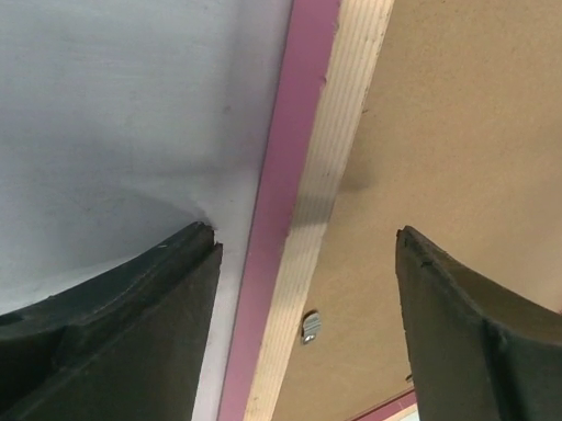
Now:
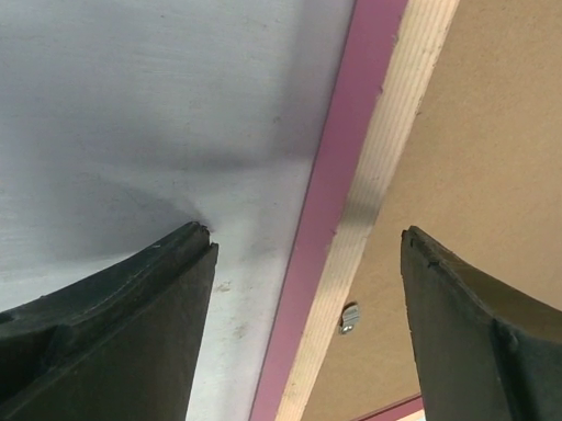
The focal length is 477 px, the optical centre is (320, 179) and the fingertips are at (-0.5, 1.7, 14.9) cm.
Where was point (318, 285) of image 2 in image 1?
[273, 294]
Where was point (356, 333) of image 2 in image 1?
[318, 343]
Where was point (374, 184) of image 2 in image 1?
[325, 182]
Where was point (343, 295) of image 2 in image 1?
[300, 303]
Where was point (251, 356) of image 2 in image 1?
[212, 372]
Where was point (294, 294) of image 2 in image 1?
[251, 304]
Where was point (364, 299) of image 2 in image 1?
[325, 307]
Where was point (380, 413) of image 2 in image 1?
out of view
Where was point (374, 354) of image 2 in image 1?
[340, 363]
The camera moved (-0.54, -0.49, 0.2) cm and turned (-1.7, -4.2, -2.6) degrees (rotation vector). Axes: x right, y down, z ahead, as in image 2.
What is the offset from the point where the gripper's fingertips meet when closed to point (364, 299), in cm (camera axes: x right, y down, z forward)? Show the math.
Same point in image 1: (325, 307)
Lens distortion: too large to triangulate
Estimated depth ≈ 20.3 cm
Right of the camera = (x - centre x) × depth / focal length = (364 - 320) × 20.3 / 477 = 1.9 cm
Down from the camera = (y - centre y) × depth / focal length = (299 - 179) × 20.3 / 477 = 5.1 cm
Offset = (right, down, depth) - fingertips = (1.9, 5.1, 20.3) - (-0.5, 1.7, 14.9) = (2.4, 3.4, 5.4) cm
If I closed now, would that point be between the fingertips? no
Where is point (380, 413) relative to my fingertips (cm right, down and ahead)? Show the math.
Same point in image 1: out of view, so can't triangulate
Estimated depth ≈ 30.1 cm
Right of the camera ≈ 3.8 cm
Down from the camera ≈ 15.0 cm
Offset = (right, down, depth) - fingertips = (3.8, 15.0, 30.1) - (-0.5, 1.7, 14.9) = (4.3, 13.3, 15.2) cm
If I closed now, would that point be between the fingertips? no
